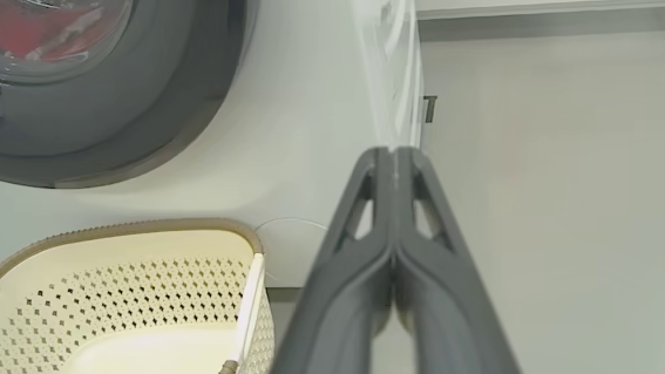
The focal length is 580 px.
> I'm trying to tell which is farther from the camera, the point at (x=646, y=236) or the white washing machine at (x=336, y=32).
the point at (x=646, y=236)
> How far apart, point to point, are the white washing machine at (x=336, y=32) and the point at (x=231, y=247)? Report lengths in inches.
about 9.1 in
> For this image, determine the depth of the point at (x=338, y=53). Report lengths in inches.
about 15.7 in
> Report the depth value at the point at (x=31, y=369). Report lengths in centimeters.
about 55.8 cm
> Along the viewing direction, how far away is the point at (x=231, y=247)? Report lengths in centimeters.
about 52.9 cm
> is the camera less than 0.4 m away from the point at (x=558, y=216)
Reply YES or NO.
NO
